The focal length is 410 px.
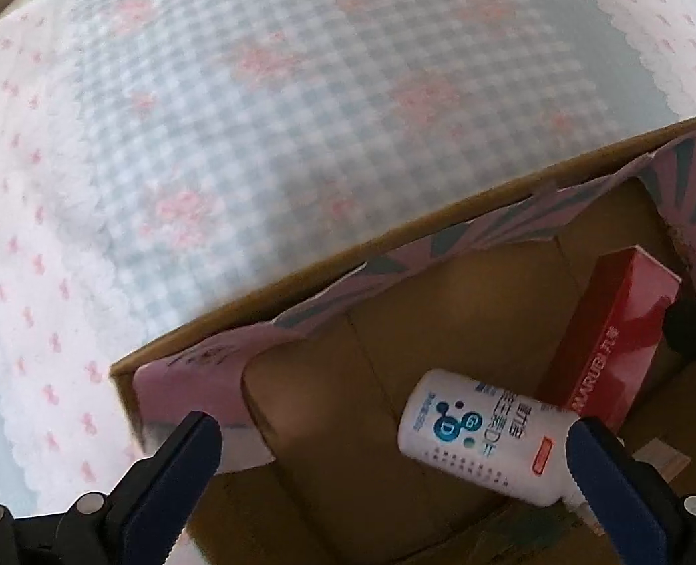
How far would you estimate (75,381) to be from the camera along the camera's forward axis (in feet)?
0.751

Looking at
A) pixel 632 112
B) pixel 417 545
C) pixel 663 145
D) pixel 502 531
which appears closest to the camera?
pixel 663 145

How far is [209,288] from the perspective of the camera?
0.231 metres

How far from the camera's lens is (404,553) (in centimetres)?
20.6

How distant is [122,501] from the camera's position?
2.75 inches

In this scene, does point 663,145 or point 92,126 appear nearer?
point 663,145

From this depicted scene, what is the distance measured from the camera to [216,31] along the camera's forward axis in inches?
9.80

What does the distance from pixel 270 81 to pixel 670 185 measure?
0.267 meters

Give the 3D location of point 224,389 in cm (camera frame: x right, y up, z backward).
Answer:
(-6.3, -5.2, -19.5)

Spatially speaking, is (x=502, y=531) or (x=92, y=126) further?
(x=92, y=126)

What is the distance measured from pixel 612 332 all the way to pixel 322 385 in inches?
6.30

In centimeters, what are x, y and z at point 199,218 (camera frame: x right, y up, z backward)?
(-9.0, 3.9, -23.6)

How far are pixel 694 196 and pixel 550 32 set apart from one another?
16.2cm

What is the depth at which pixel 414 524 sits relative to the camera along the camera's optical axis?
0.209m

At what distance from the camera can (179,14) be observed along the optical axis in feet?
0.828

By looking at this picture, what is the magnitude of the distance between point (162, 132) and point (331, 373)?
0.191 meters

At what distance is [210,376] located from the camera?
185 millimetres

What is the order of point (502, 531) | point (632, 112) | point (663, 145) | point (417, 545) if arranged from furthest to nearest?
point (632, 112), point (417, 545), point (502, 531), point (663, 145)

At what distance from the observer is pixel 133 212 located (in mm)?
238

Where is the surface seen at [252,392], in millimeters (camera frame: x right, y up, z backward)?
(-54, -61, -221)

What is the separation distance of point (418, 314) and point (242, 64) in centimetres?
20.1

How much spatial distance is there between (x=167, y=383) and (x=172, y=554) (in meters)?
0.162

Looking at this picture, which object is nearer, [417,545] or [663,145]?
[663,145]
